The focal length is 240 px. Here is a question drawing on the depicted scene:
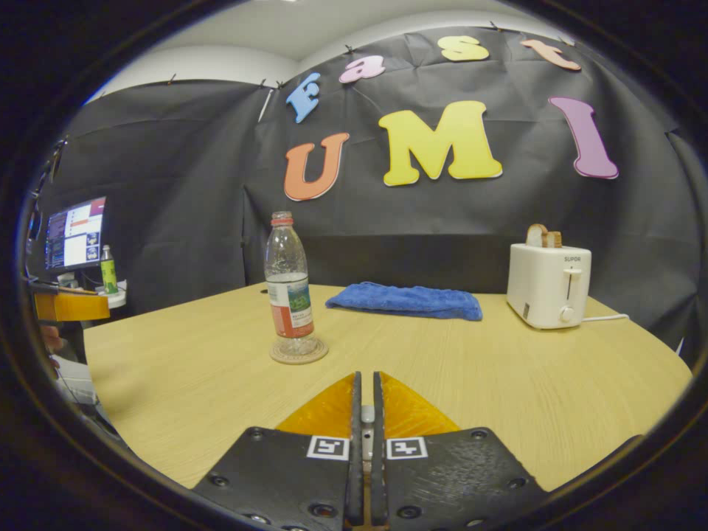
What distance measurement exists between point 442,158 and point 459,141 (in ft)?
0.260

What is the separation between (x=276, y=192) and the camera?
903mm

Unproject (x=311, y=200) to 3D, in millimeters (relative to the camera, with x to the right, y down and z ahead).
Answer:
(-158, -269, 824)

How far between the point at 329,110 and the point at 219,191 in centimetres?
62.3

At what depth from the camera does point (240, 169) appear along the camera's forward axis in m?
0.948

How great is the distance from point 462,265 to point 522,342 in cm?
33.0

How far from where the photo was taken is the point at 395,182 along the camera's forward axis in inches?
26.10

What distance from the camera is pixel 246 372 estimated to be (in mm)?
259

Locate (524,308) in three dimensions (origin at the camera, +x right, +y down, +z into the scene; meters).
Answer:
(0.329, 0.094, 0.359)

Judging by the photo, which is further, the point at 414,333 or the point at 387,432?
the point at 414,333

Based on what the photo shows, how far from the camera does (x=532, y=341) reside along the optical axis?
0.277 meters

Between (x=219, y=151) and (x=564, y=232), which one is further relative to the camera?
(x=219, y=151)

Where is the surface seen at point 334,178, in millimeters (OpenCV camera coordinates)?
(-73, -345, 772)

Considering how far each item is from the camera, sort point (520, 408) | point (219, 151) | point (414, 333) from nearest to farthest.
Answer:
1. point (520, 408)
2. point (414, 333)
3. point (219, 151)

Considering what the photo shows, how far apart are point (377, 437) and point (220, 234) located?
1.060m

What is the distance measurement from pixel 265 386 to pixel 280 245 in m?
0.206

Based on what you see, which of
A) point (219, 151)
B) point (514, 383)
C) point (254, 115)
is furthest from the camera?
point (254, 115)

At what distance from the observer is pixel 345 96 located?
2.398ft

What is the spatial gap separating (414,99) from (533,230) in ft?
2.001

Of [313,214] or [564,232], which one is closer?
[564,232]

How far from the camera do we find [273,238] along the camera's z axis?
308mm

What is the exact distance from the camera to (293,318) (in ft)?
1.014

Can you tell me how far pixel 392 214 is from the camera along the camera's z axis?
67.1cm
